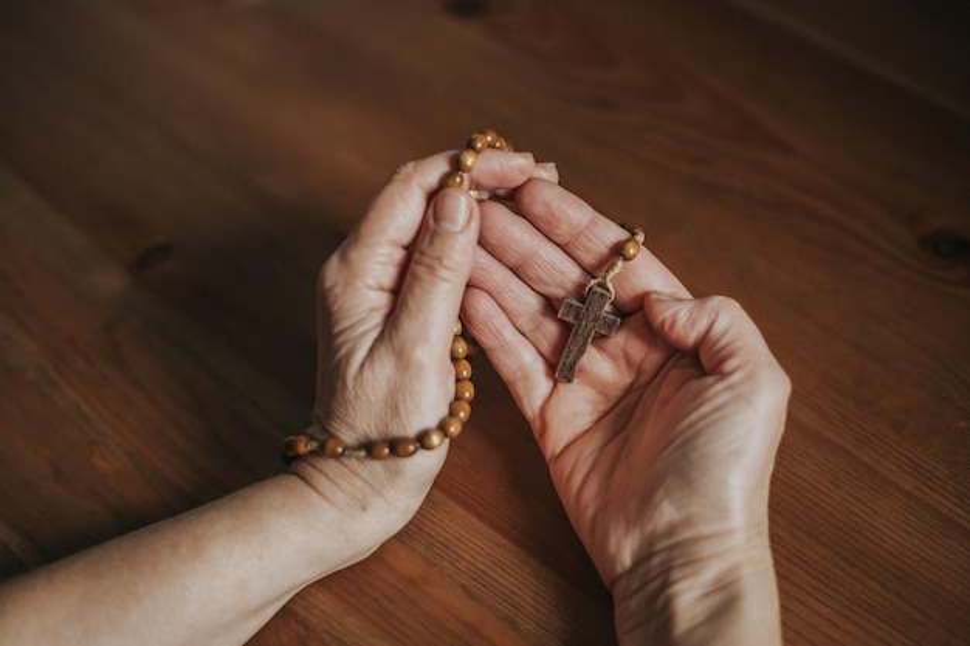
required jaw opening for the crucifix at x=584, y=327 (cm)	1.9
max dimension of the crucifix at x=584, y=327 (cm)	3.5
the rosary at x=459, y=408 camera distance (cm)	33.0
